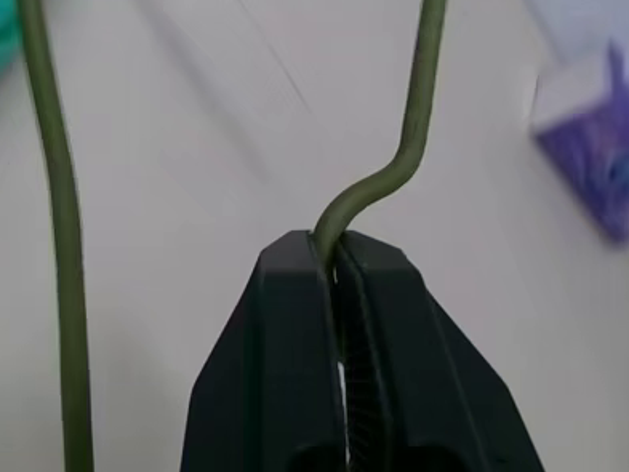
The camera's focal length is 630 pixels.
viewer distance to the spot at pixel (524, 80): 54.6cm
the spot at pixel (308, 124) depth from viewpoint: 29.7cm
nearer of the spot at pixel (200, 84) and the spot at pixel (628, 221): The spot at pixel (200, 84)
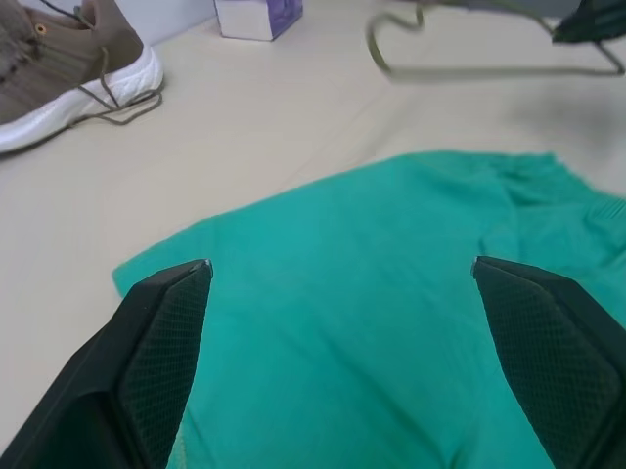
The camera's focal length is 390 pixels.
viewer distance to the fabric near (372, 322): 23.4cm
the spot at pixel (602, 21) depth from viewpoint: 29.8cm
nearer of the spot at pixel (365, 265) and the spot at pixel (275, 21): The spot at pixel (365, 265)
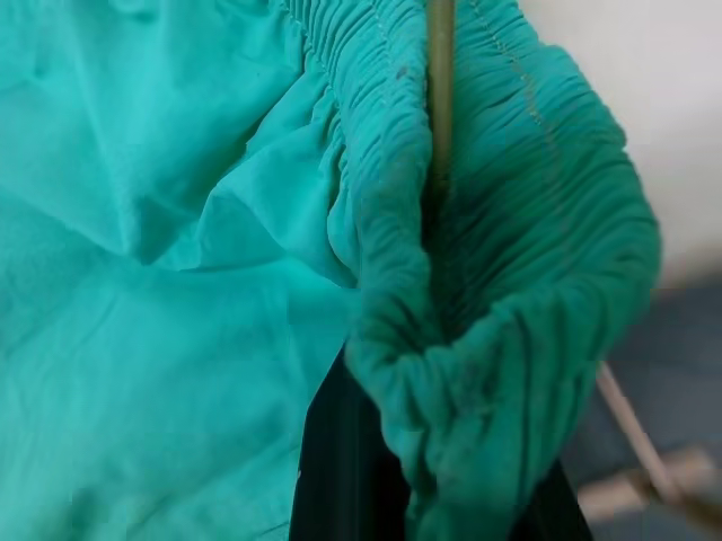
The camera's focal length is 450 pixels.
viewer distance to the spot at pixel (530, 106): 7.4cm
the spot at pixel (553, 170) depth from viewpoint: 6.9cm
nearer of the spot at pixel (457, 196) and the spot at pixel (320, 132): The spot at pixel (457, 196)
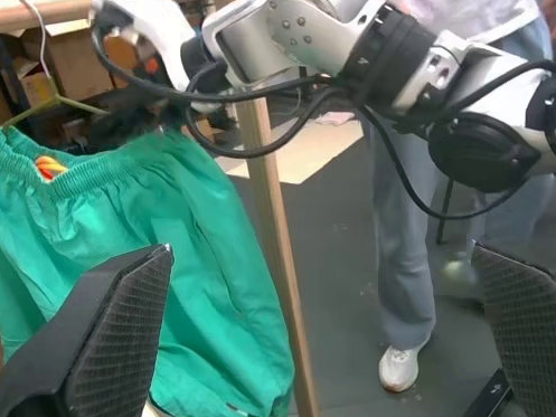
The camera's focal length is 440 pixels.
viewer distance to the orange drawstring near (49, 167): 38.5cm
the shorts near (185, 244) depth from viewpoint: 41.0cm
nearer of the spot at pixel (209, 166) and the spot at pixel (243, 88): The spot at pixel (243, 88)
